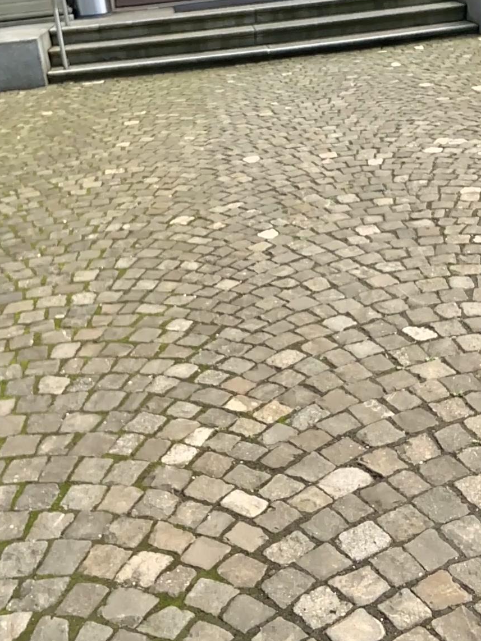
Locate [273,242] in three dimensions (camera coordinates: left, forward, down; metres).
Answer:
(-0.13, 3.53, -0.31)

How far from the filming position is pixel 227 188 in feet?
13.9

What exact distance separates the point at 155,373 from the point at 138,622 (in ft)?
3.32

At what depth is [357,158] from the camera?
14.7 ft

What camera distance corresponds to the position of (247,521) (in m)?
1.99

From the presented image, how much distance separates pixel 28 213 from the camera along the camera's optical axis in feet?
14.0

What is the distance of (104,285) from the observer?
3329 millimetres

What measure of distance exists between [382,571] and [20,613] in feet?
2.34

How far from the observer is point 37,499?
7.07ft

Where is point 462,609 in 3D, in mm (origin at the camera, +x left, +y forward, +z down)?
(-412, 1687, 534)

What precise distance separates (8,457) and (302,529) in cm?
83

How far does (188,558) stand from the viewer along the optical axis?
6.22 feet

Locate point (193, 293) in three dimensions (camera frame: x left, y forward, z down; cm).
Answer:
(17, 317, -10)

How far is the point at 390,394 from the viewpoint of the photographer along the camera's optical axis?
2411 mm

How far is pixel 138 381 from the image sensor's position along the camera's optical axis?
8.65 ft
